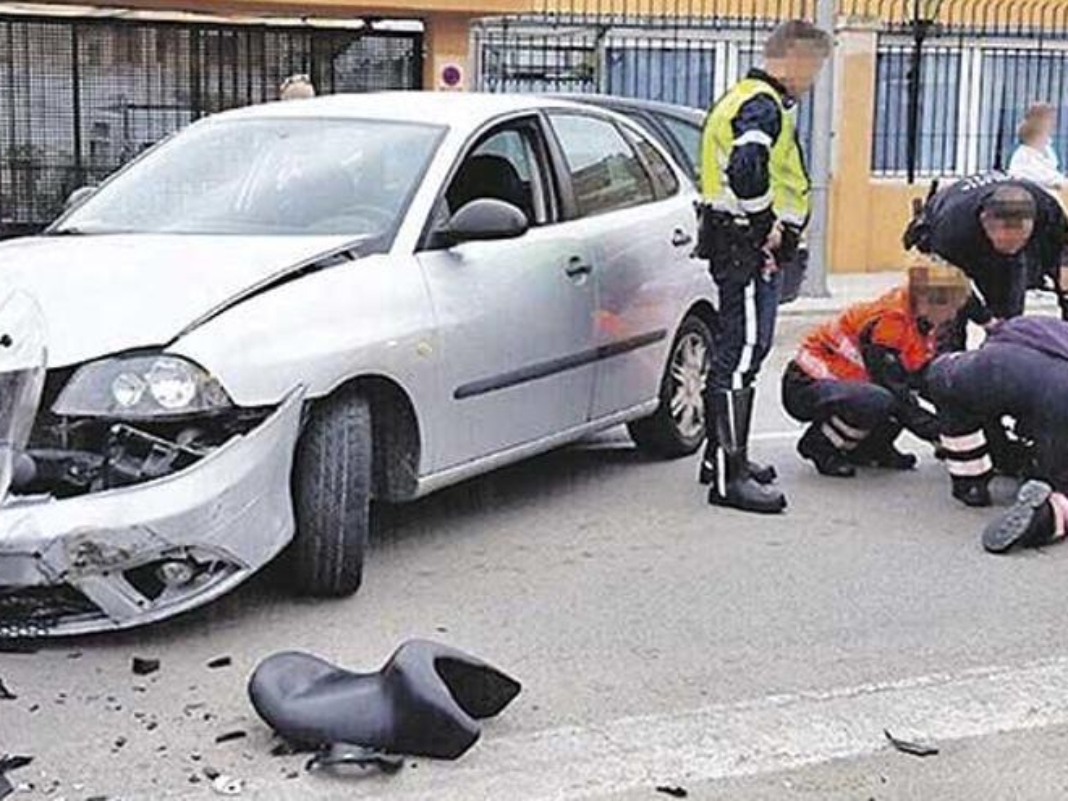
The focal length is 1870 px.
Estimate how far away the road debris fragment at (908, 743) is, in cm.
466.0
